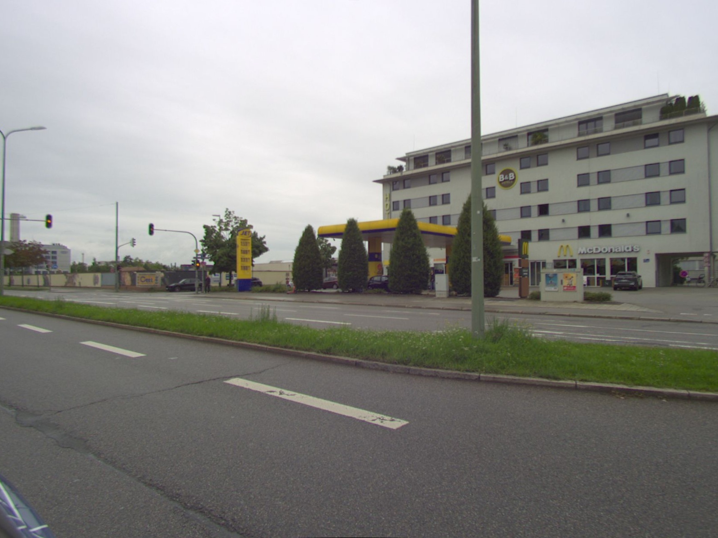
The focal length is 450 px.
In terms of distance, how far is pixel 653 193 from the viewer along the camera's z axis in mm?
42974

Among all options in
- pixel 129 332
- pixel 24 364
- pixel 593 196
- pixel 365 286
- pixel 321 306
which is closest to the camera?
pixel 24 364

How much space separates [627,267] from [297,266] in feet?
107

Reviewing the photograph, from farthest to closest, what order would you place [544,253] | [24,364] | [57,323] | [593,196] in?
[544,253], [593,196], [57,323], [24,364]

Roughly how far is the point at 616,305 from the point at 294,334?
59.3 ft

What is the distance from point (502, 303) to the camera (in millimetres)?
24747

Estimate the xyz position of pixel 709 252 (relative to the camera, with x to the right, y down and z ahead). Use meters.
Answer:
(31.31, -1.41, 40.18)

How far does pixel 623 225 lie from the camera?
44.6m

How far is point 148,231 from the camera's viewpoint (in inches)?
1538

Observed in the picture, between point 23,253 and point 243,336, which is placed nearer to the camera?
point 243,336

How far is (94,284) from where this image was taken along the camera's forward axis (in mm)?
65211

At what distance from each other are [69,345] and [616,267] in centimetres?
4771

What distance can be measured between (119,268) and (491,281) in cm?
4659

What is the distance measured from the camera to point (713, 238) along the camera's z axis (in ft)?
132

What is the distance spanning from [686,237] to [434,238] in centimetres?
2411

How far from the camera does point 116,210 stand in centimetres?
5958

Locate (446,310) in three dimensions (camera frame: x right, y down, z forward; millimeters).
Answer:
(4394, 2012, 22545)

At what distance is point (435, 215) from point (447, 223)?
1.89m

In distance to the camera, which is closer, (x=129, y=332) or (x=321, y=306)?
(x=129, y=332)

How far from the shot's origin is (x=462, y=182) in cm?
5620

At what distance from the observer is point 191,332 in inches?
402

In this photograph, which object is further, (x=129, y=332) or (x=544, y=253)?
(x=544, y=253)

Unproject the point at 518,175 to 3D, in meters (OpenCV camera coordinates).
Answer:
(18.37, -10.47, 51.62)
